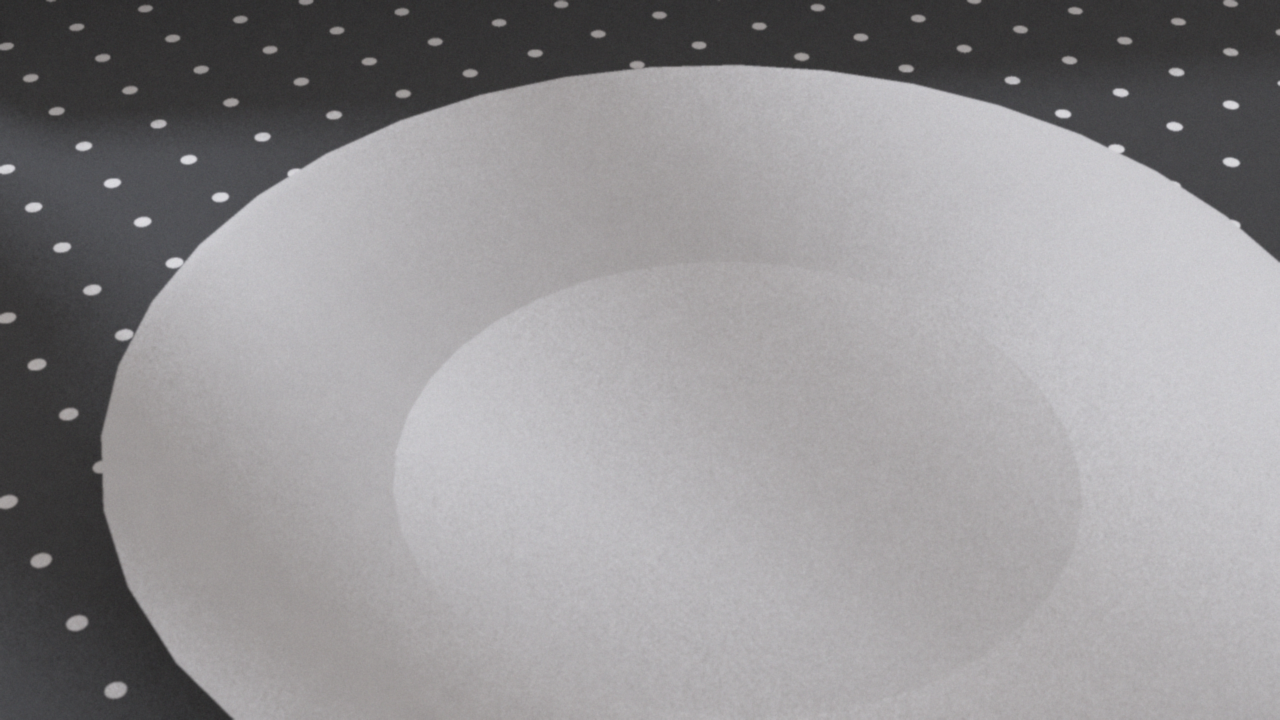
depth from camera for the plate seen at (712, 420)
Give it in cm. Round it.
28
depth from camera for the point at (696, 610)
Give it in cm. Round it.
25
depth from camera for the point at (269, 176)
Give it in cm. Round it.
34
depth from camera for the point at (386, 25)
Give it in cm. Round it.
38
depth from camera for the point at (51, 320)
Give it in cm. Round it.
31
